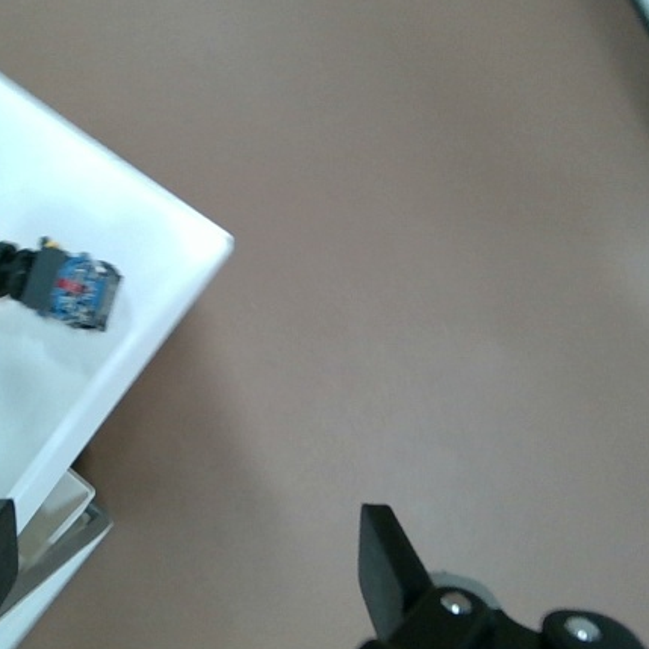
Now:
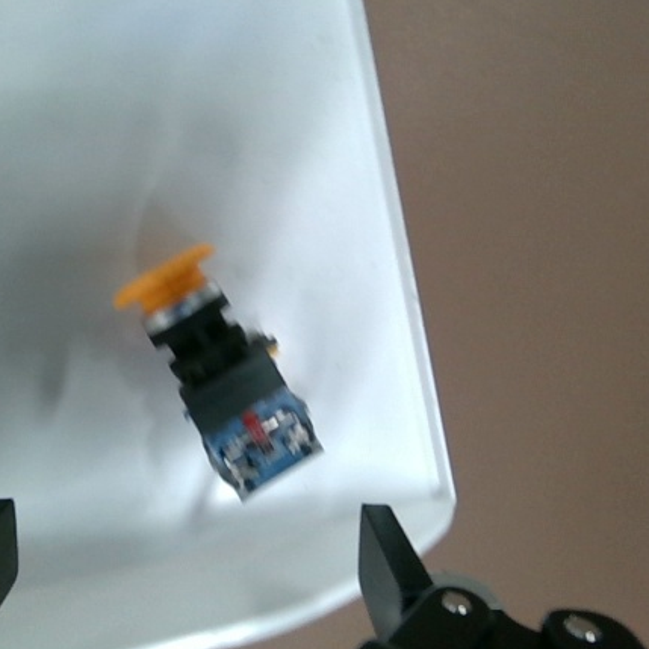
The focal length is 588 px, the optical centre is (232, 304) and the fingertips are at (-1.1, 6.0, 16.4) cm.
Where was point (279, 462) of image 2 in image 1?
[94, 289]
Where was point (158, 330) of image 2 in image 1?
out of view
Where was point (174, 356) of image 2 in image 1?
out of view
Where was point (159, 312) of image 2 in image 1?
out of view
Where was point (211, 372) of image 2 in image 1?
[22, 280]
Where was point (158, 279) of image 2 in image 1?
out of view
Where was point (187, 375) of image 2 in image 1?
[12, 292]
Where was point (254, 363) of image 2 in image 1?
[41, 256]
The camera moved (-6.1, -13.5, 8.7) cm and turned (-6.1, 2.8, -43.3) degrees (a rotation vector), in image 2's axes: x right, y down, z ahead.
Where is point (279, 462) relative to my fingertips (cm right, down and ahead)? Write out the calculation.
In image 1: (94, 289)
Lens distortion: small
Corrected for the turn = (94, 289) rotated by (6.1, -2.8, 43.3) degrees = (136, 127)
Disparity in y = 127 − 462 = -335 px
Pixels from centre = 127 − 304 = -177 px
Depth = (focal length × move down − pixels from centre × move ahead) ÷ disparity = (588 × (-13.5) − (-177) × 8.7) ÷ (-335) = (-7938 − (-1539.9)) ÷ (-335) = -6398.1 ÷ (-335) = 19.1 cm
Right of the camera = (x − centre x) × depth ÷ focal length = (279 − 232) × 19.1 ÷ 588 = 1.5 cm
Down from the camera = (y − centre y) × depth ÷ focal length = (462 − 304) × 19.1 ÷ 588 = 5.1 cm
From the fingertips = (right, down, depth) − fingertips = (1.5, 5.1, 19.1) − (-1.1, 6.0, 16.4) = (2.6, -0.9, 2.7) cm
Is that point where the fingertips would close? no
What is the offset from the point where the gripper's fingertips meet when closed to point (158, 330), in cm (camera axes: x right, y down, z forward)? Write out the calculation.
In image 1: out of view, so can't triangulate
Depth by eye ≈ 19.1 cm
Right of the camera = (x − centre x) × depth ÷ focal length = (158 − 232) × 19.1 ÷ 588 = -2.4 cm
Down from the camera = (y − centre y) × depth ÷ focal length = (330 − 304) × 19.1 ÷ 588 = 0.8 cm
From the fingertips = (right, down, depth) − fingertips = (-2.4, 0.8, 19.1) − (-1.1, 6.0, 16.4) = (-1.3, -5.2, 2.7) cm
Is that point where the fingertips would close? no
